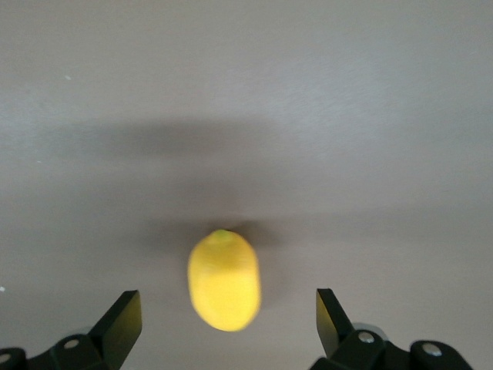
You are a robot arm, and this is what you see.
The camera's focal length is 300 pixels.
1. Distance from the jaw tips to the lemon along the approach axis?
I'd say 6.7 cm.
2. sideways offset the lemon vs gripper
0.7 cm left, approximately.
